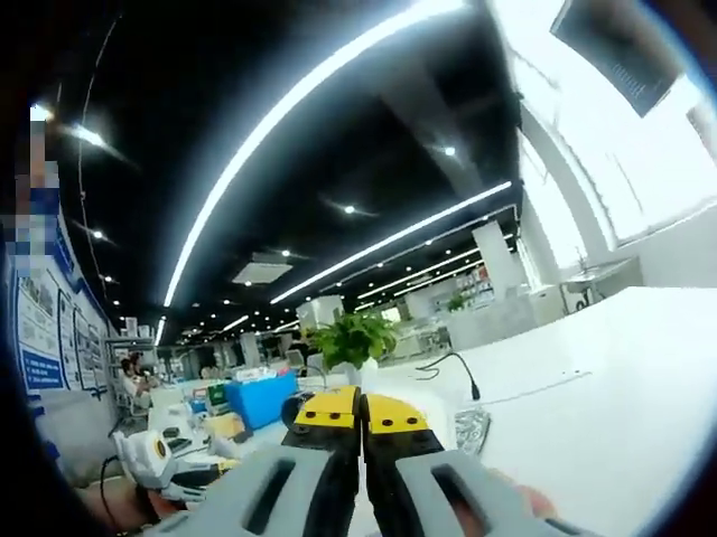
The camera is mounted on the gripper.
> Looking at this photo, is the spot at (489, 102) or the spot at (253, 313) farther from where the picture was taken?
The spot at (253, 313)
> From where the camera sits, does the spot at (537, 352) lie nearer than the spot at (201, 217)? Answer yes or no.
Yes
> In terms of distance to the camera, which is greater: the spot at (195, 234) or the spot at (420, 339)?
The spot at (420, 339)
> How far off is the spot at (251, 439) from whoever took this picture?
Approximately 1.6ft
